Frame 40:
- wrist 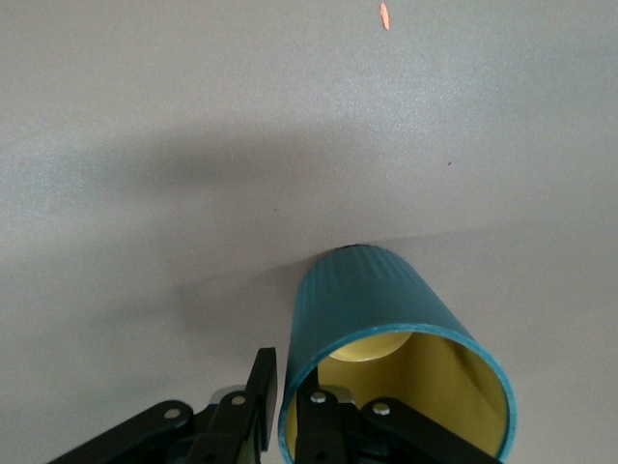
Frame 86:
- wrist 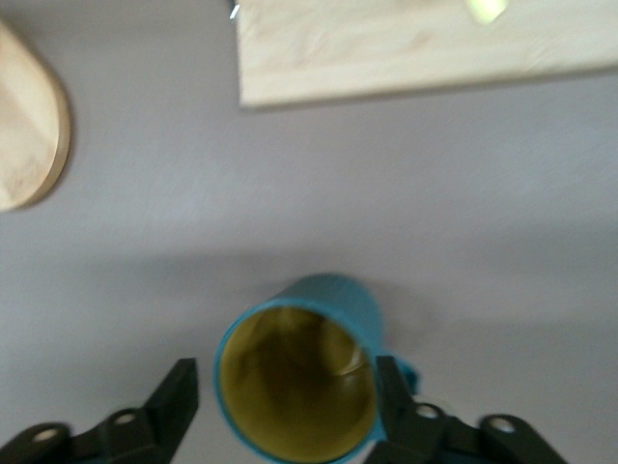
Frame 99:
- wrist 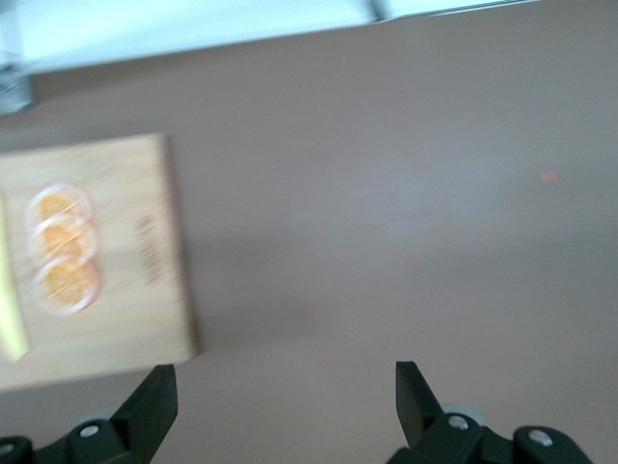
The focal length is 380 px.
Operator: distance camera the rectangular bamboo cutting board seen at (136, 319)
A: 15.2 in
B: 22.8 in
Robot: A: 15.2 in
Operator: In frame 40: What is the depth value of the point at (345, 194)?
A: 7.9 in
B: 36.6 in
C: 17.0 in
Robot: A: 7.9 in
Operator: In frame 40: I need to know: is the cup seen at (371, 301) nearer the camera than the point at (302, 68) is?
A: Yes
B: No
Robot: A: Yes
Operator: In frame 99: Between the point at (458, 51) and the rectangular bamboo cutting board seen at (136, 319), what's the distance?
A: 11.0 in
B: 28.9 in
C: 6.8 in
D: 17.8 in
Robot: D: 17.8 in
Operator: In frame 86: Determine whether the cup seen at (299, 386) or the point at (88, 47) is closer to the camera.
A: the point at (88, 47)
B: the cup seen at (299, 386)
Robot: B: the cup seen at (299, 386)
